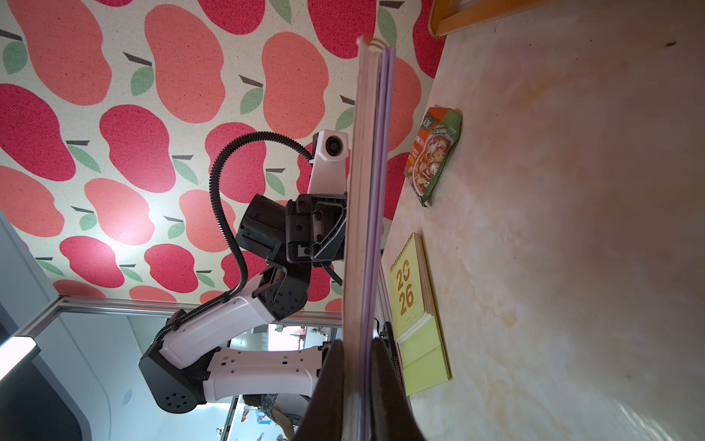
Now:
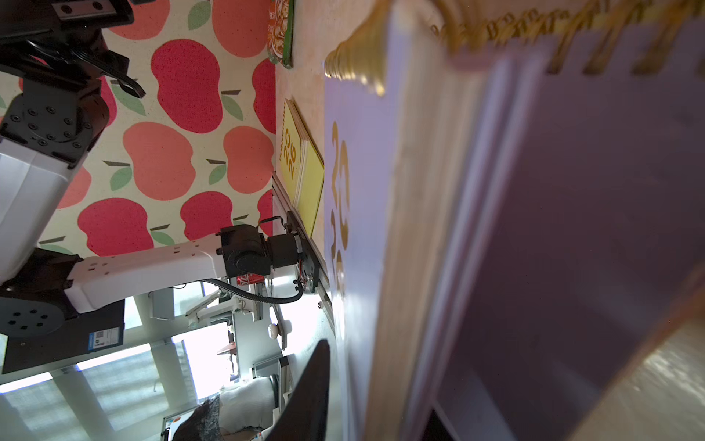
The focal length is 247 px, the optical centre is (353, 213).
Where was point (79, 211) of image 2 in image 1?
[223, 255]
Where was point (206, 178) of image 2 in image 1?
hidden
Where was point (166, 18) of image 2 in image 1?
[319, 121]
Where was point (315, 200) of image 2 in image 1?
[425, 380]
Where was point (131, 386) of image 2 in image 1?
hidden
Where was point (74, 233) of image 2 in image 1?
[217, 269]
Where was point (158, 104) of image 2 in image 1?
[295, 187]
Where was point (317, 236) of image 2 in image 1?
[418, 414]
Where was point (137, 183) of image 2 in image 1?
hidden
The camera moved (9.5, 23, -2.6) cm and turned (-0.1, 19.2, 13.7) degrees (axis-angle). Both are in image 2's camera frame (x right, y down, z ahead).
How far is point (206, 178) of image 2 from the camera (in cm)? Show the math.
Match in image 1: hidden, so can't triangulate
Depth ≈ 68.6 cm
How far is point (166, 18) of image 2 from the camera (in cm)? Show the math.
Match in image 1: (319, 121)
Lens distortion: small, but non-square pixels can throw off triangulation
Depth ≈ 51.4 cm
